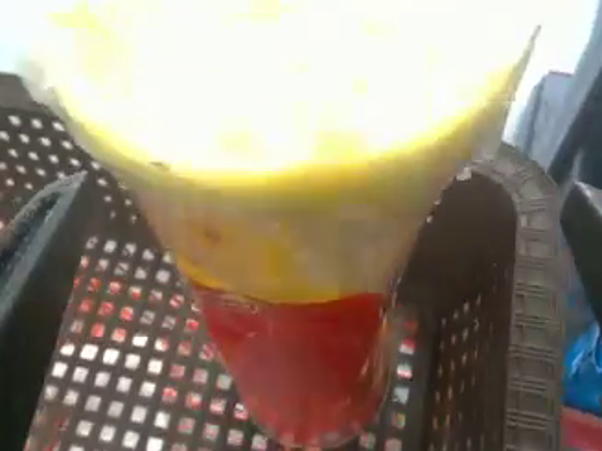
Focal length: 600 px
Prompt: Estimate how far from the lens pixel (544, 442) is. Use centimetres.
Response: ~18.6 cm.

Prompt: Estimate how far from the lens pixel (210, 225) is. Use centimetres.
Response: ~9.0 cm.

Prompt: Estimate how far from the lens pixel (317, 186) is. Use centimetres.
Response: ~8.0 cm.

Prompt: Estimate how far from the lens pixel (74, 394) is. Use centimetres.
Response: ~27.6 cm.

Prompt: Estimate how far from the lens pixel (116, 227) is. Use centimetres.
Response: ~30.2 cm.

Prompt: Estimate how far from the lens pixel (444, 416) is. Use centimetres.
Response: ~24.7 cm.

